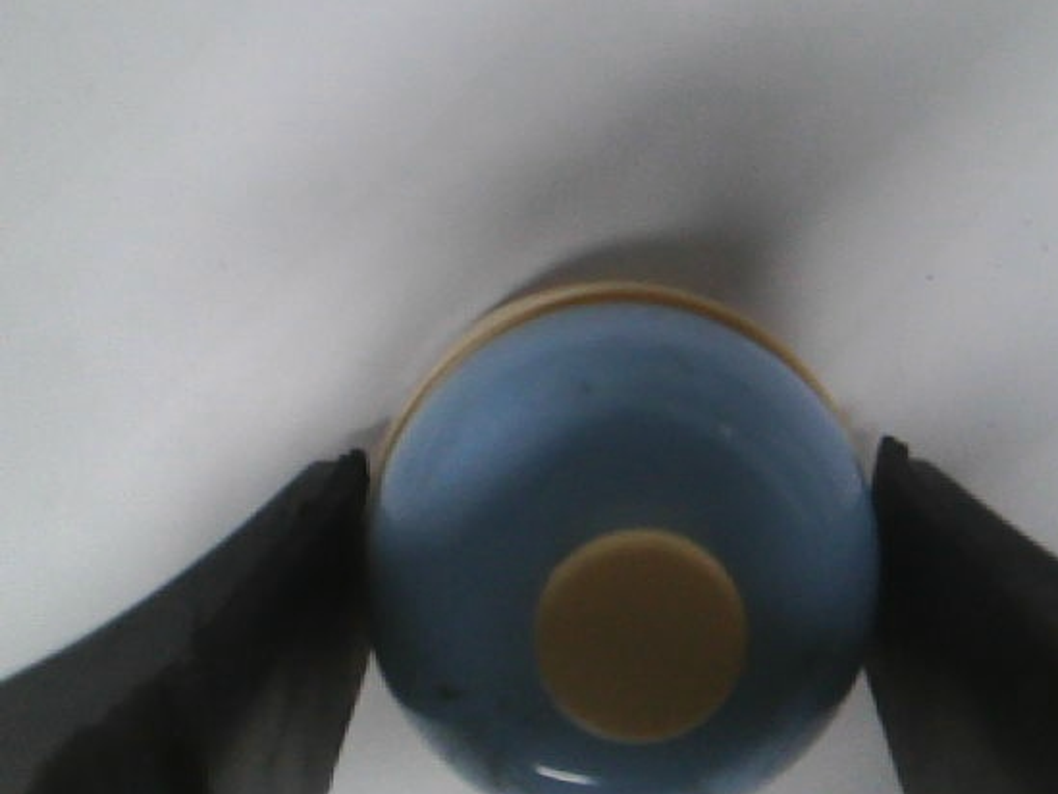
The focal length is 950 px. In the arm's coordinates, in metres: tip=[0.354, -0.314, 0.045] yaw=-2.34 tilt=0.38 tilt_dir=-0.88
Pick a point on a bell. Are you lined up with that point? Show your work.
Bell: pixel (579, 446)
Where the gripper would land: (614, 582)
Offset right in the picture ≈ -0.005 m
Offset up in the picture ≈ 0.020 m
Picture right, in the arm's axes = (cos(yaw), sin(yaw)) = (cos(-2.34), sin(-2.34)) = (-0.696, -0.718)
Picture up, in the arm's axes = (-sin(yaw), cos(yaw)) = (0.718, -0.696)
Move = offset right × picture right + offset up × picture up = -0.005 × (-0.696, -0.718) + 0.020 × (0.718, -0.696) = (0.018, -0.010) m
Target = tip + move = (0.354, -0.314) + (0.018, -0.010) = (0.372, -0.324) m
Length of the move = √(0.018² + (-0.010)²) = 0.021 m
Lined up (within 0.02 m)? 0.021 ≥ 0.02, so no
